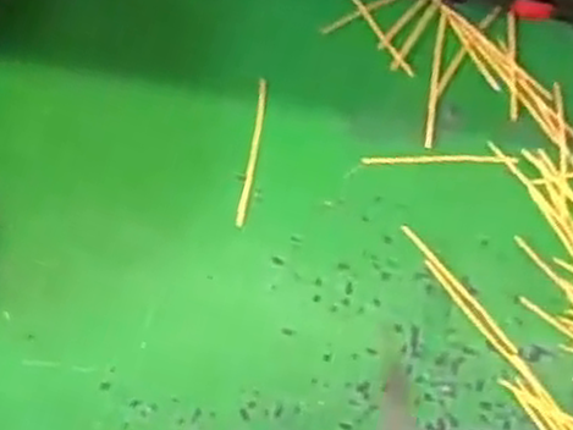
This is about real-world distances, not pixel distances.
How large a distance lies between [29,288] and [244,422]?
0.079 m

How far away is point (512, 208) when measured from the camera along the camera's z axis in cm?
31.8

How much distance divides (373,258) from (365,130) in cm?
4.5

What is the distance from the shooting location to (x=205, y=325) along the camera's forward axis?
0.293 m

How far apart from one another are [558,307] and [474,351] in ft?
0.104

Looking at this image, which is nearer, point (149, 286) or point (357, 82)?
point (149, 286)

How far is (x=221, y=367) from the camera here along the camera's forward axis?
0.289 meters

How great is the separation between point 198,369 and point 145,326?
0.84 inches

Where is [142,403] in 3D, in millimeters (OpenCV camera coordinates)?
(-44, 57, 282)

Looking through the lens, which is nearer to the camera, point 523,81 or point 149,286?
point 149,286

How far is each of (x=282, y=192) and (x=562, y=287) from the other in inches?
3.75

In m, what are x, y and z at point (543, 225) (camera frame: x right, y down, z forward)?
(0.084, 0.004, 0.317)

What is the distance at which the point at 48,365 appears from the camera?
0.283 metres

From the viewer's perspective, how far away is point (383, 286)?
304mm

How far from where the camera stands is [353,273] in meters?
0.305

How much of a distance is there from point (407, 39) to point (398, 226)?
0.068m

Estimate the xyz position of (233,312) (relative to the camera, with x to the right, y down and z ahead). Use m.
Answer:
(-0.017, 0.031, 0.296)

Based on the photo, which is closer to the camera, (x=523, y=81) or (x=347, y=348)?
(x=347, y=348)

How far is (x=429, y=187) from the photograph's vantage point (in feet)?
1.041

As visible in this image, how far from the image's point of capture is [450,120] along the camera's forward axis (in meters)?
0.327

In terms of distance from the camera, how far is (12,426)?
0.275 metres
